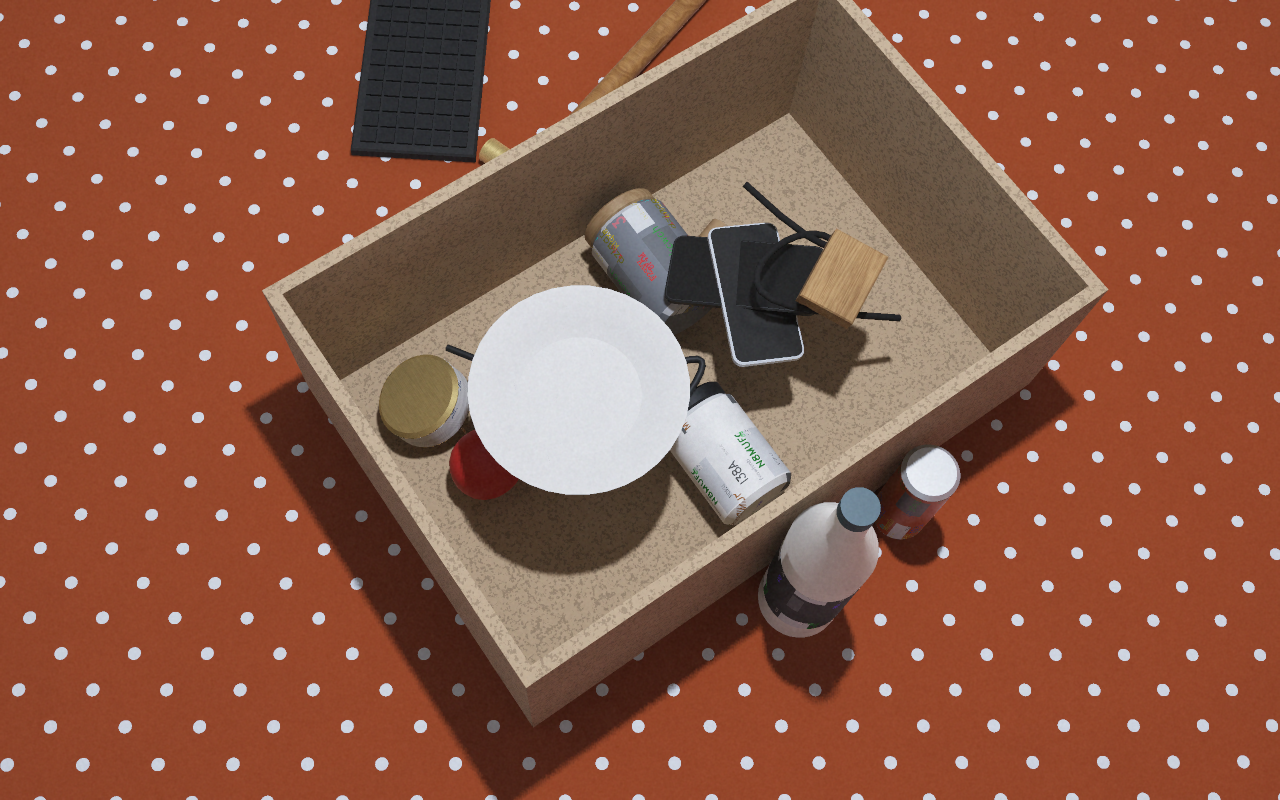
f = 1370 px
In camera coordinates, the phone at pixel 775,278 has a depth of 4.2 ft.
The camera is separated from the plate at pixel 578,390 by 4.0 ft.
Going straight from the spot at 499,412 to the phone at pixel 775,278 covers 1.0 ft.
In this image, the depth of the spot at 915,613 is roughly 4.3 ft.
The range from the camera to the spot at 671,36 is 4.9 ft.
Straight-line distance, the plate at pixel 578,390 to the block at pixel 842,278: 0.8 ft.
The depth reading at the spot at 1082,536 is 4.4 ft.
